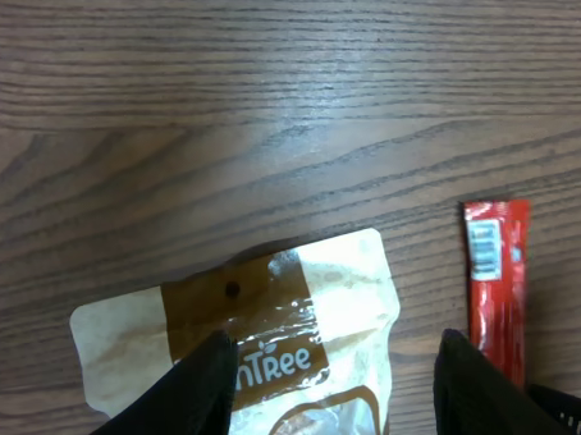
gripper nearer the tan snack bag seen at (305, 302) vs the red packet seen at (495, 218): The tan snack bag.
